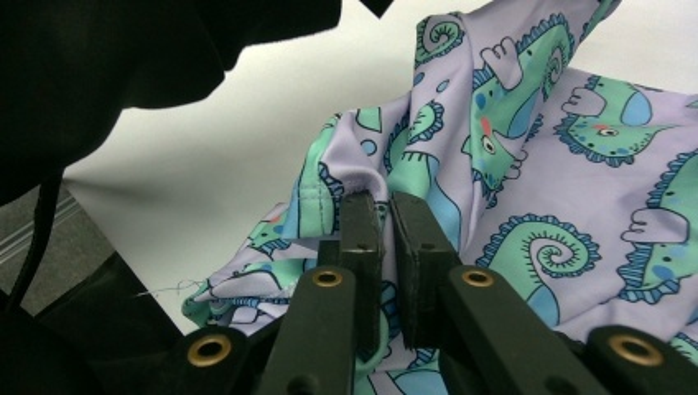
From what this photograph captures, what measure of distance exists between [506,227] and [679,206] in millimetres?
78

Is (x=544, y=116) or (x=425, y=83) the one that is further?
(x=544, y=116)

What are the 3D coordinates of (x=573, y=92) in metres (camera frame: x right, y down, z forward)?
(0.150, -0.069, 0.236)

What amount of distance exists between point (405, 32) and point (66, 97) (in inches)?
10.71

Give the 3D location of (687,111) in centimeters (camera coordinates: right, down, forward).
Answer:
(20.2, -5.1, 21.3)

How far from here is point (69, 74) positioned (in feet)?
0.50

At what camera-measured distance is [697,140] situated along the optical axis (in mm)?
189

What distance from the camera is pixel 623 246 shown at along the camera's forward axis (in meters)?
0.16

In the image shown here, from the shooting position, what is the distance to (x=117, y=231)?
215 mm

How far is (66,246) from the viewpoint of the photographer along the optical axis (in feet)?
3.30

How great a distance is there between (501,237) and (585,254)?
0.119 ft

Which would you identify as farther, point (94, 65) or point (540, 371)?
point (94, 65)

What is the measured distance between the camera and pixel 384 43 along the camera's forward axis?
32.1cm

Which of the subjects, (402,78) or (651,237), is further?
(402,78)

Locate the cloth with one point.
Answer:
[527, 157]

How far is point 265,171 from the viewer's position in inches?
9.14

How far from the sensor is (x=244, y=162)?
0.789 feet

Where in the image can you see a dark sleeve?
(124,58)

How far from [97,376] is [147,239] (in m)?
0.13
